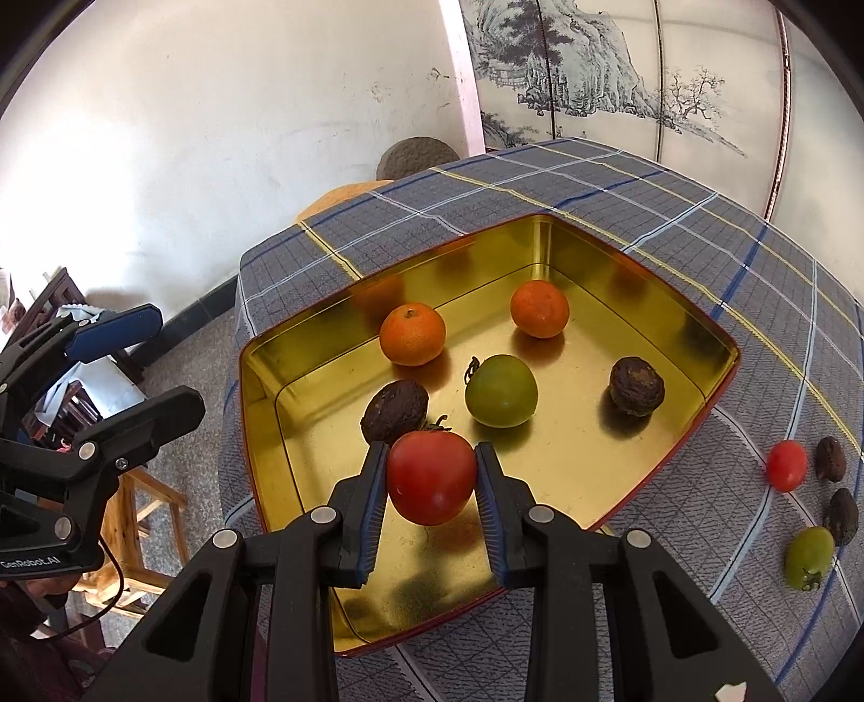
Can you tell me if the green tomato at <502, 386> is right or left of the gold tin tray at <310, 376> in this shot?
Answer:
Right
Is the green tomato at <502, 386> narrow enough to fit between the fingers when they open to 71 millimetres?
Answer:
Yes
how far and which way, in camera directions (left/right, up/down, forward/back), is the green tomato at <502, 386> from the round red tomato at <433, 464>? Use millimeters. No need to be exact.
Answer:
Right: 33 millimetres; up: 21 millimetres; forward: 53 millimetres
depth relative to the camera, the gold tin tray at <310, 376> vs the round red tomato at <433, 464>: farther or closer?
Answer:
Farther
